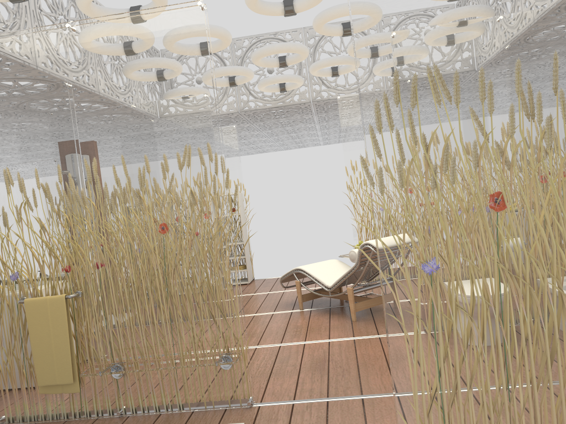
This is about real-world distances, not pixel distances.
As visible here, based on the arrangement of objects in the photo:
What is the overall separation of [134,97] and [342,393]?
234 centimetres

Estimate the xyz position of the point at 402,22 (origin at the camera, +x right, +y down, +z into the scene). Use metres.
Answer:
(0.42, -0.67, 1.74)

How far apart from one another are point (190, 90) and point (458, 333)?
2.17 meters

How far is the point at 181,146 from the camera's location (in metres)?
3.12

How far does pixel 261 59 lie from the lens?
6.10m

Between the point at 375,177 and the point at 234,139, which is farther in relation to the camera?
the point at 234,139

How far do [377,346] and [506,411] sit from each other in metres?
2.33

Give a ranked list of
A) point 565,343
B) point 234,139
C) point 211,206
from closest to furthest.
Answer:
point 565,343, point 211,206, point 234,139

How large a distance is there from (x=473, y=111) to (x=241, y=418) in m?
2.27

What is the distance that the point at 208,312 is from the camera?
10.3 feet

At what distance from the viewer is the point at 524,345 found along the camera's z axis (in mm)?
1743

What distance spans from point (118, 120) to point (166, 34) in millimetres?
624

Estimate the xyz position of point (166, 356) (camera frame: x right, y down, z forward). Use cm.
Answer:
(-76, 94, 319)

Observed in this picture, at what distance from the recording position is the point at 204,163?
3108 mm

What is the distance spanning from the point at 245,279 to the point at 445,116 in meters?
6.71

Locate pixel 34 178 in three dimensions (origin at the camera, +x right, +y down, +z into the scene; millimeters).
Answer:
(-1636, -220, 3227)

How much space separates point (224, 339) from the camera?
3.14 meters

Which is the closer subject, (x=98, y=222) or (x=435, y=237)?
(x=435, y=237)

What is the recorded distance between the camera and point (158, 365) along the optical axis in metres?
3.00

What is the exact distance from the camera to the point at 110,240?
319 cm

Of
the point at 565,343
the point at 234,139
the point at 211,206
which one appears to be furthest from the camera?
the point at 234,139

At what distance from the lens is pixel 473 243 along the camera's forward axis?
175 centimetres

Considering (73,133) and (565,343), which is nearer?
(565,343)
